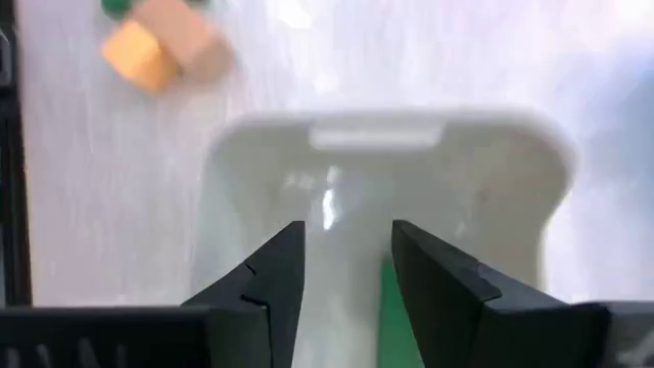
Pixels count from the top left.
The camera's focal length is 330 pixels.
**Which piece, left or right, would the green block near (399, 346) land in if the picture were sliced top to bottom at a point between the orange block near (135, 52) and the green block near (399, 346)?**
right

**If a crop box centered on the green block near (399, 346) were slid until it was centered on the orange block near (135, 52), would it slide right or left?**
left

**If the camera wanted to lean toward the tan block near (196, 44), which way would it lean, left or right?**
left

**After applying np.flipud to the image, which would appear lower, the green block near (399, 346) or the tan block near (196, 44)?**
the tan block

**If you convert top-origin pixel y to y-up coordinates using y' = height - y, which has the larger y', the tan block near (196, 44) or the green block near (399, 346)?**
the tan block

